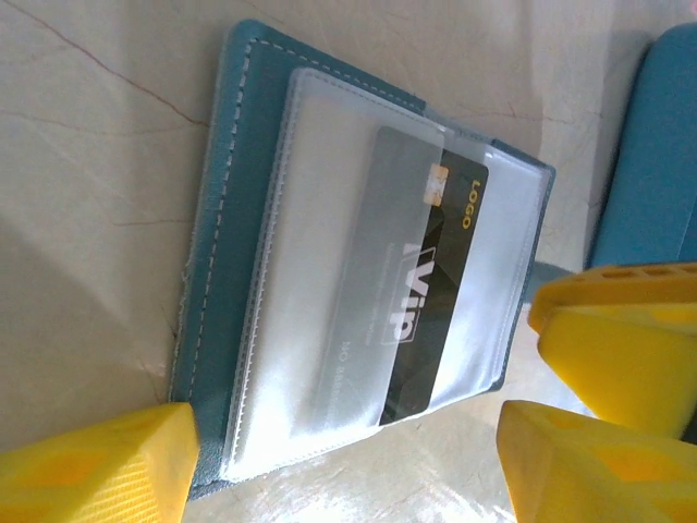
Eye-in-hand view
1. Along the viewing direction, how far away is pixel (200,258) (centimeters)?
8.4
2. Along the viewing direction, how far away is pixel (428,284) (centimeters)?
13.1
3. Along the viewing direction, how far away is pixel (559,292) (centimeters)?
14.1
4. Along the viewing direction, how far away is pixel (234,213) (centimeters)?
8.4
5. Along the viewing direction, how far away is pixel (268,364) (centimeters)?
9.6
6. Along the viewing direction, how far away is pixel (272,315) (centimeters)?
9.2
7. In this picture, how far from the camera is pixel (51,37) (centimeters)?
6.4
